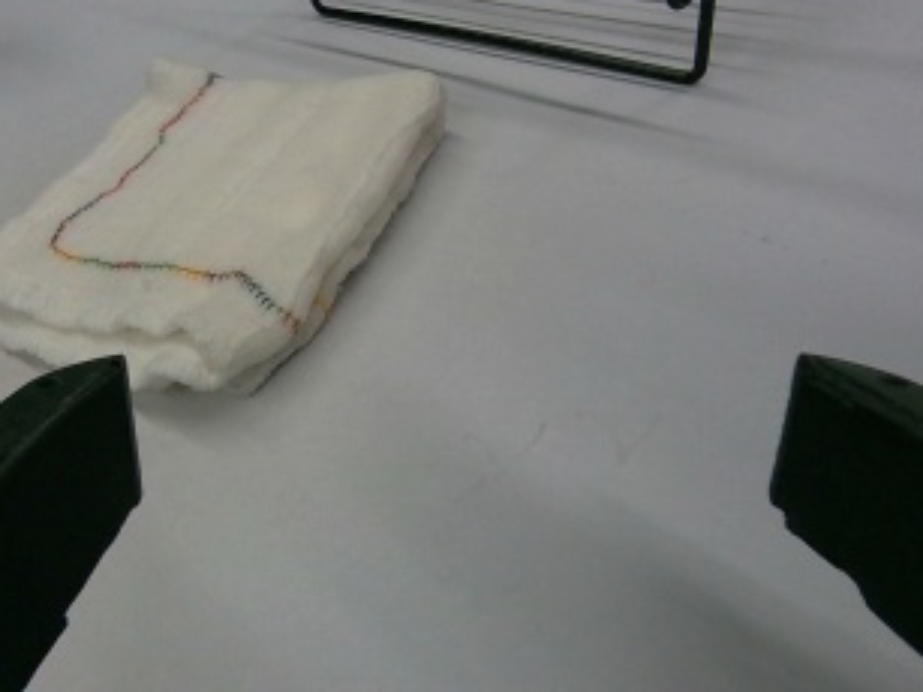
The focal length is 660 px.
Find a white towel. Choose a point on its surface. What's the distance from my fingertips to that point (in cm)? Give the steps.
Where the fingertips would meet: pixel (444, 368), depth: about 11.2 cm
White towel: pixel (175, 263), depth: about 19.8 cm
Ahead = object depth - fingertip depth = 19.8 - 11.2 = 8.6 cm
Right of the fingertips: about -7.5 cm
Down from the fingertips: about -2.7 cm
Straight-line distance = sqrt(ahead^2 + right^2 + down^2) = sqrt(8.6^2 + (-7.5)^2 + (-2.7)^2) = 11.7 cm
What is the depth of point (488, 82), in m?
0.252
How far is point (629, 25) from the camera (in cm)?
25.3
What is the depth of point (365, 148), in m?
0.206
